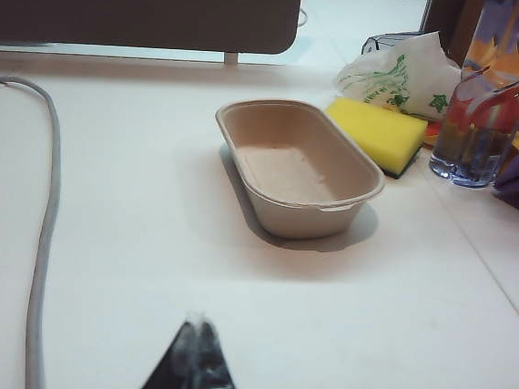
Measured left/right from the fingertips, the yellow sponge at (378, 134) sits 5.7 in right.
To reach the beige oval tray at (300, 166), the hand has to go right.
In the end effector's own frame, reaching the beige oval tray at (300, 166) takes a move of 2.8 in right, 5.2 in down and 11.5 in forward.
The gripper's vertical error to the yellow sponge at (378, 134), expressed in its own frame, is 4.0 in down.
